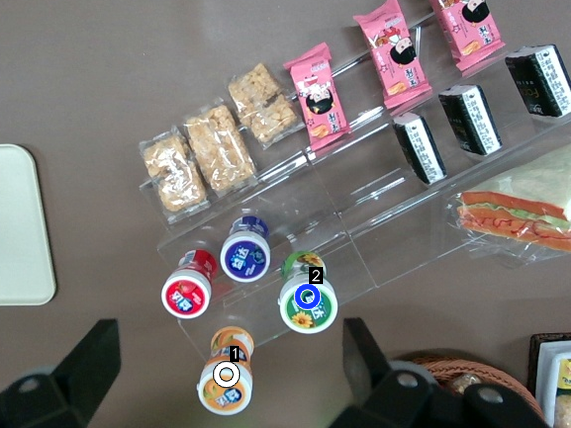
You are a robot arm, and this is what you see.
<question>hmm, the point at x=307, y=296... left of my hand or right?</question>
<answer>right</answer>
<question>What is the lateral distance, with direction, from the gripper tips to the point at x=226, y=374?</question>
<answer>left 2 cm</answer>
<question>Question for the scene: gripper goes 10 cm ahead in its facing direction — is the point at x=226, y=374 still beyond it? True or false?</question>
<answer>true</answer>
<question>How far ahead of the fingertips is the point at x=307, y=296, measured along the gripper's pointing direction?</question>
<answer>19 cm</answer>
